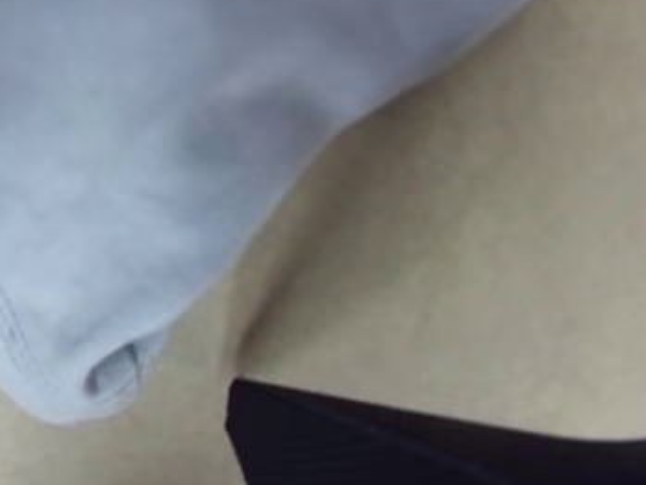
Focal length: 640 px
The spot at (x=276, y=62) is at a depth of 4 in.
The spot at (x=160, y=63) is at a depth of 4 in.
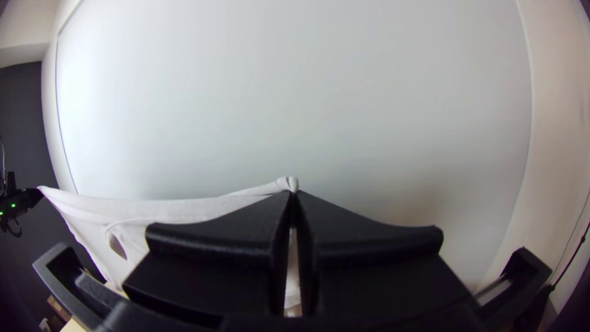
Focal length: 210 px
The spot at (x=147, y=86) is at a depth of 10 in.
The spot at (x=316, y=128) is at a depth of 10 in.
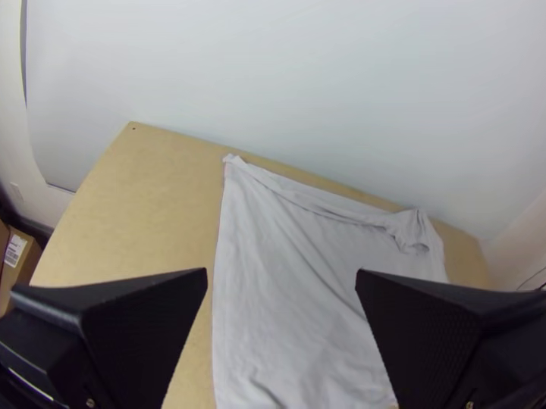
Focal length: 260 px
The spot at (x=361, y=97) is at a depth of 20 in.
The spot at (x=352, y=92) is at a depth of 20 in.
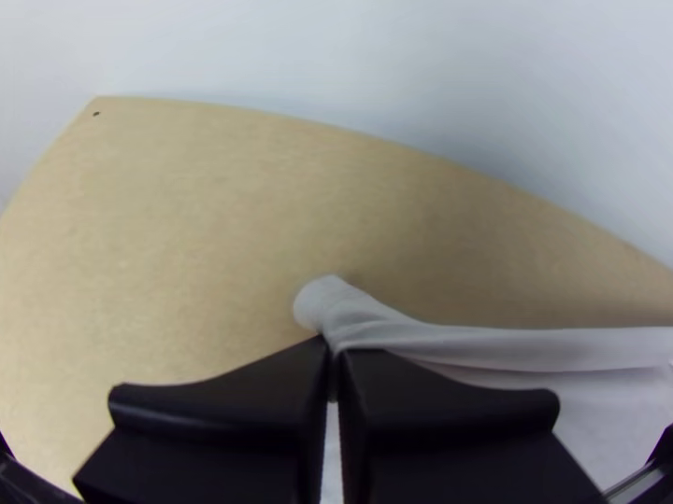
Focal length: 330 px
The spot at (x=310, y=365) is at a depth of 3 in.
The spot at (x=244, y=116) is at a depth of 9 in.
